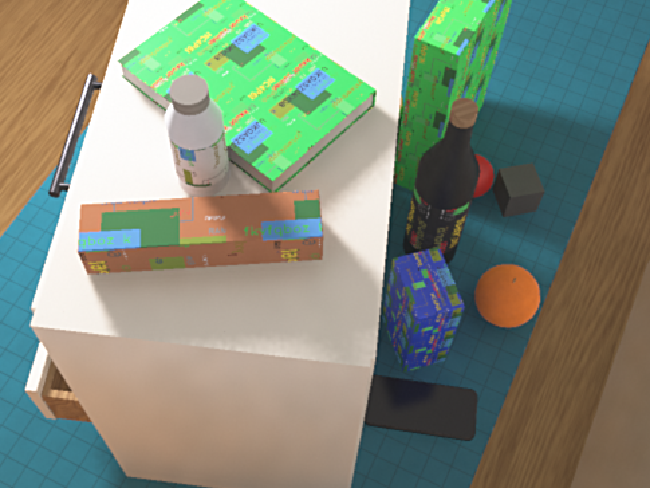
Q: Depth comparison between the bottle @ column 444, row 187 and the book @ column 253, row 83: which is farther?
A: The bottle
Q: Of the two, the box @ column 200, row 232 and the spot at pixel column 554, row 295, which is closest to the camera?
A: The box @ column 200, row 232
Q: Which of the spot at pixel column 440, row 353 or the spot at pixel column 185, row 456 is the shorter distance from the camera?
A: The spot at pixel column 185, row 456
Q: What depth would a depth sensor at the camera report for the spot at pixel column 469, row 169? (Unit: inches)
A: 40.5 inches
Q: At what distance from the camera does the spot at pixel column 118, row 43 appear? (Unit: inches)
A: 33.3 inches
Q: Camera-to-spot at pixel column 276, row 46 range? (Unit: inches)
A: 31.4 inches
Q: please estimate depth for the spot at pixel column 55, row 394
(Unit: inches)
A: 35.1 inches
